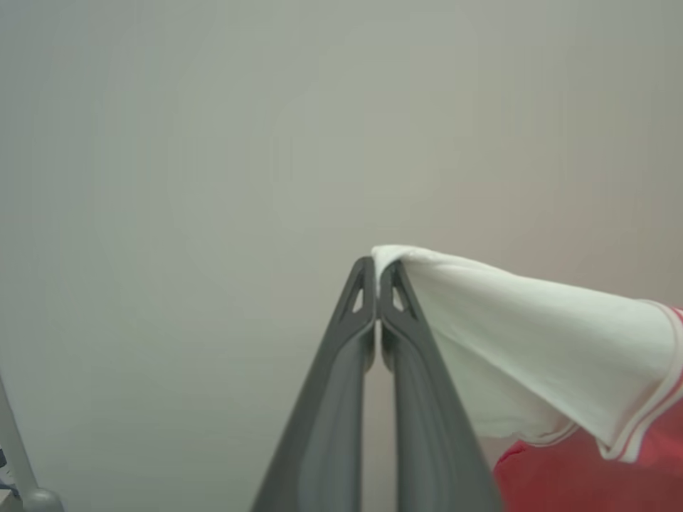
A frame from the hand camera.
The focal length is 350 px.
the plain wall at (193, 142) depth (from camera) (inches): 11.5
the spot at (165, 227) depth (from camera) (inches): 12.5
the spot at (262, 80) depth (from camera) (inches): 10.7
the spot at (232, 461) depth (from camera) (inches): 16.2
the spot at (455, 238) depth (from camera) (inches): 12.1
